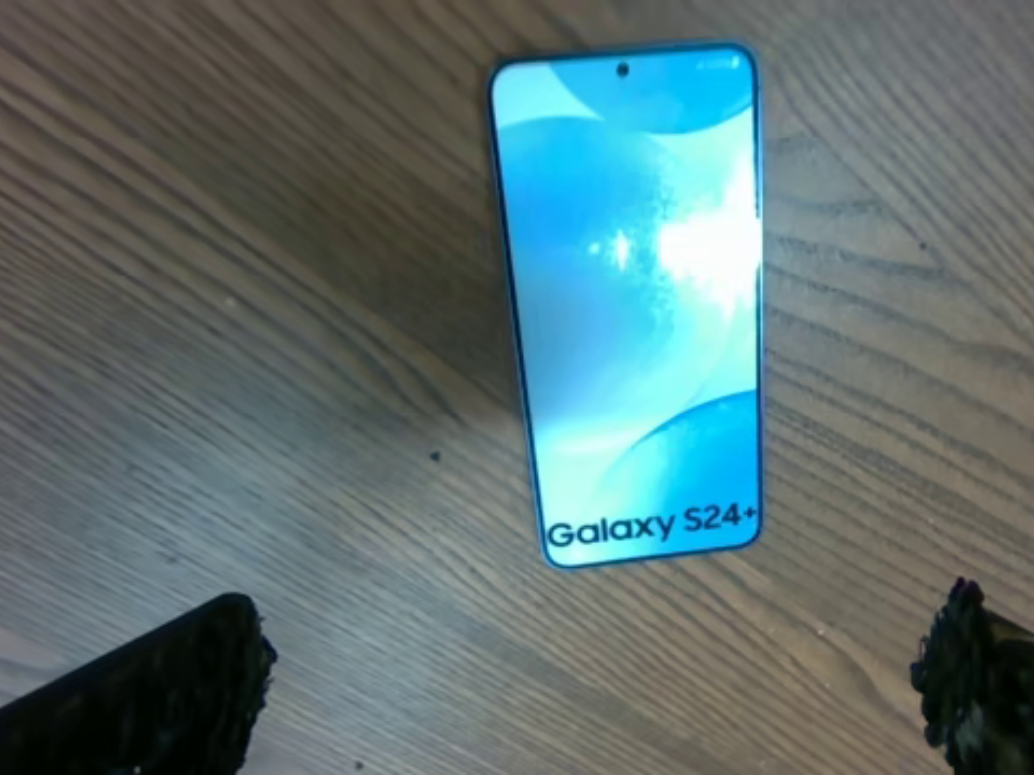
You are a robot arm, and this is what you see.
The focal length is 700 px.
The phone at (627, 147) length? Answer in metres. 0.155 metres
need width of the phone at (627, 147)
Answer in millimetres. 75 millimetres
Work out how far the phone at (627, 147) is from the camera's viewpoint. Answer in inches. 7.6 inches
